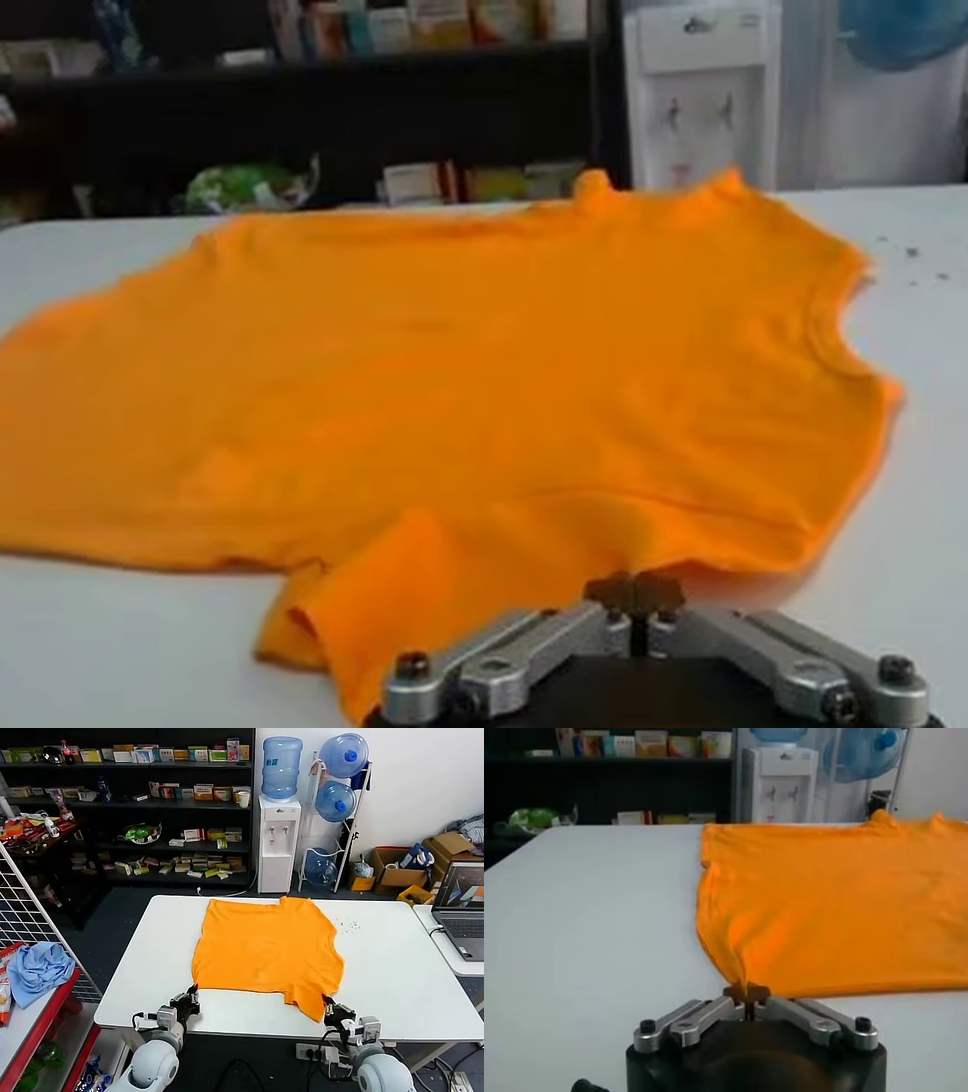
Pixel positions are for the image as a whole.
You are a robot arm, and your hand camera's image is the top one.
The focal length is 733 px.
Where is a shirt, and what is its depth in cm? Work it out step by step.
Pixel: (451, 381)
Opposite edges: (45, 555), (866, 278)
Size in the image = sqrt((866 - 45)**2 + (555 - 278)**2) = 866 px
True size ~ 43.7 cm
Distance from the camera = focal length * true size / size in the image = 733 * 43.7 / 866 = 37.0 cm
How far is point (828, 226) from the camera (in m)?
0.537
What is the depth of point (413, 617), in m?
0.259
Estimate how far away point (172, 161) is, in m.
2.055
